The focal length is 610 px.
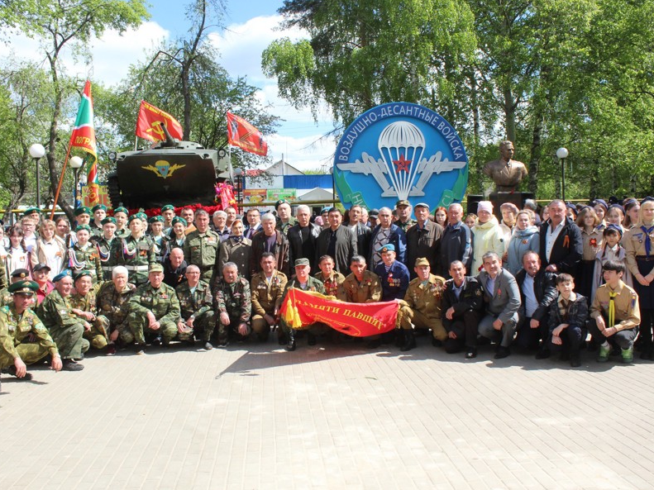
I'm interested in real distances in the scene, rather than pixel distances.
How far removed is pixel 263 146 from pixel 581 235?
11.1 m

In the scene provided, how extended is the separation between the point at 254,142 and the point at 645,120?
15797 millimetres

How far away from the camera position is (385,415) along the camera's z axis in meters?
5.03

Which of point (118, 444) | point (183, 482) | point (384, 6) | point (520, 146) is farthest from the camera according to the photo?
point (520, 146)

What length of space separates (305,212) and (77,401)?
4.06 metres

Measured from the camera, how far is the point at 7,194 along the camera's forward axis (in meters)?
40.0

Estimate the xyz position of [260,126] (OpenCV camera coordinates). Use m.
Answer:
(-2.87, -5.11, 26.04)

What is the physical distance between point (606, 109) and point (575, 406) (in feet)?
61.6

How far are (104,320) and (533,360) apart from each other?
5084 millimetres

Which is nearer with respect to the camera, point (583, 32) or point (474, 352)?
point (474, 352)

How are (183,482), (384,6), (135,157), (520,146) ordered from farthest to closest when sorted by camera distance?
(520,146), (384,6), (135,157), (183,482)

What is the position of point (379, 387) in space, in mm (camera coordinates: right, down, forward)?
(499, 1370, 5833)

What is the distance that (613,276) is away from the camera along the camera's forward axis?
664cm

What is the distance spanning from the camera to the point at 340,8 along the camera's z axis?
21.1 meters

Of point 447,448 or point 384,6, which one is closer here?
point 447,448

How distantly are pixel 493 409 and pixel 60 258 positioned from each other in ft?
20.0

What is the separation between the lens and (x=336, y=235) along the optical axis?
8416 millimetres

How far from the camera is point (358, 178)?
1047 cm

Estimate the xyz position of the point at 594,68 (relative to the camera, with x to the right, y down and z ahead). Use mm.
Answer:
(8979, -5904, 20484)

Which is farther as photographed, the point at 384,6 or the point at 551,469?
the point at 384,6

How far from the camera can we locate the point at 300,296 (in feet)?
23.9

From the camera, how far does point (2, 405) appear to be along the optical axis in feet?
18.2

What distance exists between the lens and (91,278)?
755 cm
